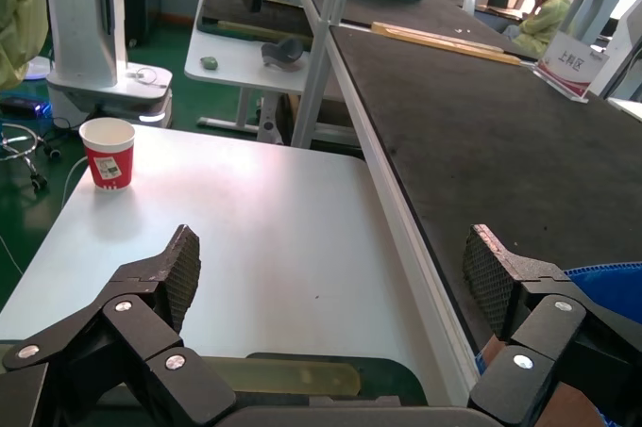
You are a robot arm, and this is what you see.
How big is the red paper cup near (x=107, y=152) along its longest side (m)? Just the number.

0.12

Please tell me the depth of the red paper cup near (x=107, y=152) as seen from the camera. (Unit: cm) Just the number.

66

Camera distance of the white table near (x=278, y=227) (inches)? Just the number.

29

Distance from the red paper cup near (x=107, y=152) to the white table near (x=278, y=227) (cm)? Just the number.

31

